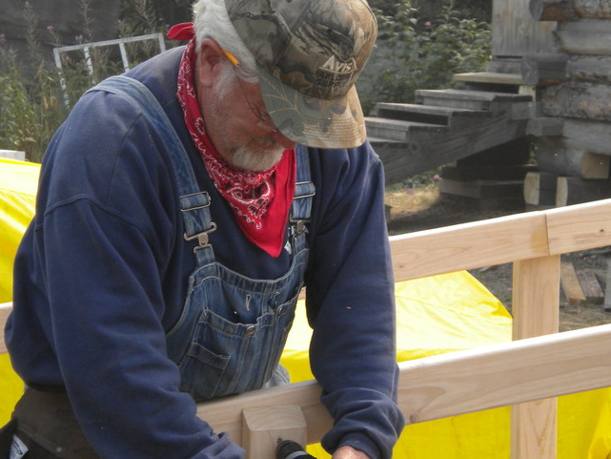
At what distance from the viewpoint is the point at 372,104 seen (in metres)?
11.8

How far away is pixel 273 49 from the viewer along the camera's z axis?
165 cm

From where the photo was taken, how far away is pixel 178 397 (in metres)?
1.60

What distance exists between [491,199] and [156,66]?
7631 millimetres

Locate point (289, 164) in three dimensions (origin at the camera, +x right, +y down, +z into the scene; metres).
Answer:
(-0.03, -0.11, 1.88)

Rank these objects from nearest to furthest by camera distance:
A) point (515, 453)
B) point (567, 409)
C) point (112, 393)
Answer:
point (112, 393), point (515, 453), point (567, 409)

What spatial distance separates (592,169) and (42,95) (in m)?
4.21

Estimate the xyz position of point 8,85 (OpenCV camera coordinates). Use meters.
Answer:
(-2.24, -1.08, 7.96)

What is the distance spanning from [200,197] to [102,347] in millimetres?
302

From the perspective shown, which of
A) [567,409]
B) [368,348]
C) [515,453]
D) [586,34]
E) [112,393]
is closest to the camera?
[112,393]

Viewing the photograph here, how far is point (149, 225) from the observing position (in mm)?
1632

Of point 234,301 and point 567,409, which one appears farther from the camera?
point 567,409

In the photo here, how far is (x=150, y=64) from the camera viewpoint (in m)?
1.82

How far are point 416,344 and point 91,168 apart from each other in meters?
1.78

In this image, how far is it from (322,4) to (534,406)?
1.43 metres

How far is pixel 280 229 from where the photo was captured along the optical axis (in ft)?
6.05

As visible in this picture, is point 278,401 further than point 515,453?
No

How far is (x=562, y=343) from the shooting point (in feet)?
6.10

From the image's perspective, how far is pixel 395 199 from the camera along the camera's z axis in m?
10.0

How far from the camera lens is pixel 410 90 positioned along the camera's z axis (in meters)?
11.5

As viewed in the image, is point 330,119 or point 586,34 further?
point 586,34

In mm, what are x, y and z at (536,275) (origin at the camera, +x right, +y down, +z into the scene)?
(633, 126, 2902)

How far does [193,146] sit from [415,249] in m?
1.23
